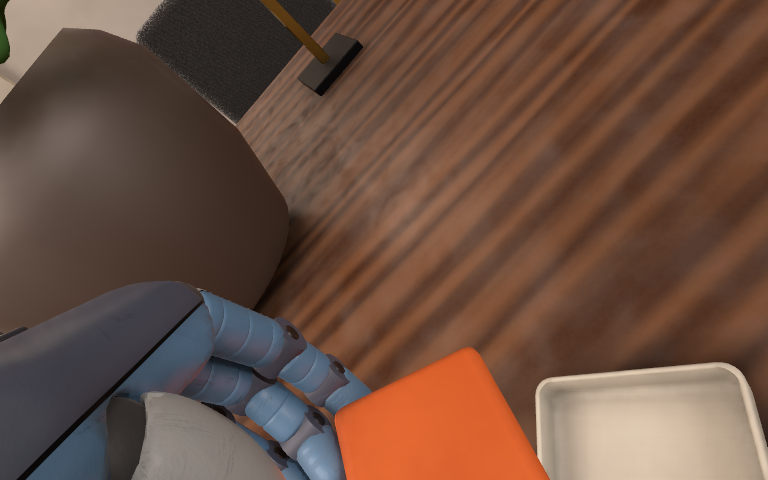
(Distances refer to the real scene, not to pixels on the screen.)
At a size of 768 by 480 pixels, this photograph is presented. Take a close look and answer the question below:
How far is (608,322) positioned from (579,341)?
0.068ft

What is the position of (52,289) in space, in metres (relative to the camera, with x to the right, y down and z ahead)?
(-0.267, 0.040, 0.394)

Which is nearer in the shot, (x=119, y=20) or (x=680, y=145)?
(x=680, y=145)

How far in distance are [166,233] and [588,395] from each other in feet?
1.147

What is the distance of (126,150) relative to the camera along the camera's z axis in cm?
39.5

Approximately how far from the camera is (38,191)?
362mm

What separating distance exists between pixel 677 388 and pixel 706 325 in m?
0.039

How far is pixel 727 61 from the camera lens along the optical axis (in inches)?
13.23

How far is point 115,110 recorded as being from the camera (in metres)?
0.392

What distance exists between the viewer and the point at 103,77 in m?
0.401

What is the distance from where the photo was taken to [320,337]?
0.464 meters

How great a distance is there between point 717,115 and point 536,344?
19.1cm

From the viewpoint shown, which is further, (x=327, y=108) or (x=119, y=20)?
(x=119, y=20)

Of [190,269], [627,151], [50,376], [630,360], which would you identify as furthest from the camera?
[190,269]

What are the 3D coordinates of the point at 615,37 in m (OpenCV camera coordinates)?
(0.197, -0.172, 0.416)

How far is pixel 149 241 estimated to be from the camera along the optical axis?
41.5cm

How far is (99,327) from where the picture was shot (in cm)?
8.1

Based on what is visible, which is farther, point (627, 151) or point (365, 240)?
point (365, 240)

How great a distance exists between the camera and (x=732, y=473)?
223 millimetres

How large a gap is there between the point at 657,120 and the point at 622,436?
220 mm

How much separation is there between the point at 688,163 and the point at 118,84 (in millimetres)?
433

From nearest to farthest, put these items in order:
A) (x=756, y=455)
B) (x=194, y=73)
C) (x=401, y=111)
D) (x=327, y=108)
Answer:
(x=756, y=455) < (x=401, y=111) < (x=327, y=108) < (x=194, y=73)

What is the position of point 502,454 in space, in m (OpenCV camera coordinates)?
(0.030, 0.054, 0.123)
